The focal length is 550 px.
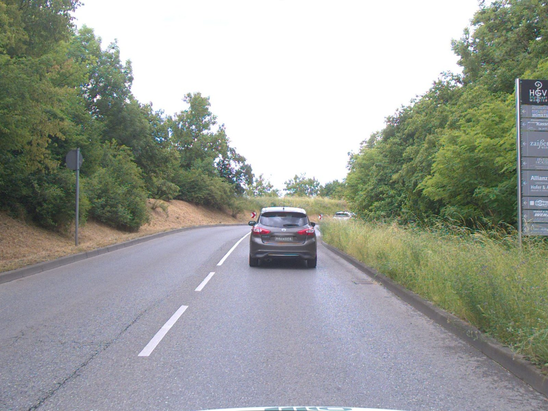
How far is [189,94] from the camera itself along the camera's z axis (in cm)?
5475

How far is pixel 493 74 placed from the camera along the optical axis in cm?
2035

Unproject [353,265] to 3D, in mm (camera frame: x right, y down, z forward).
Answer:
(2139, 1552, 14939)

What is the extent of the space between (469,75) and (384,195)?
6629 mm

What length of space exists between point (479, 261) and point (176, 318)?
404cm

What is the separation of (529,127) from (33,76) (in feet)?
32.5

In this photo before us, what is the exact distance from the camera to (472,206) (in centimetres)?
1482

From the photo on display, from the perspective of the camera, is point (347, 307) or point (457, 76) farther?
point (457, 76)

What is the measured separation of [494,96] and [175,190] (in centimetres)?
3279

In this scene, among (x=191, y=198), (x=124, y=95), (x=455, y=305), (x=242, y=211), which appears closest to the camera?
(x=455, y=305)

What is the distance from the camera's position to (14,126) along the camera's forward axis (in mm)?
11555

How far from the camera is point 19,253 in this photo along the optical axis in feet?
47.8

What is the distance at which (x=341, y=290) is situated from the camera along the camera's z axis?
10496mm

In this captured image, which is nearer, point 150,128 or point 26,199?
point 26,199

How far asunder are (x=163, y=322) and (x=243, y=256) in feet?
32.4

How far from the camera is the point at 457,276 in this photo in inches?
275

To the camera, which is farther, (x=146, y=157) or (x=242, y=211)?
(x=242, y=211)

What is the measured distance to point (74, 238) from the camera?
19.5 metres

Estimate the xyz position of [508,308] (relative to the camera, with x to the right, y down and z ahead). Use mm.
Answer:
(2473, 1033, 5814)

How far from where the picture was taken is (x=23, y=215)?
18056 millimetres

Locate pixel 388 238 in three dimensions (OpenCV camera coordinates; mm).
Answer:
(2958, 823, 14256)

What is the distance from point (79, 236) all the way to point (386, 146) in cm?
1270

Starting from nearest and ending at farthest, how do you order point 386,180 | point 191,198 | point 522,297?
point 522,297 → point 386,180 → point 191,198
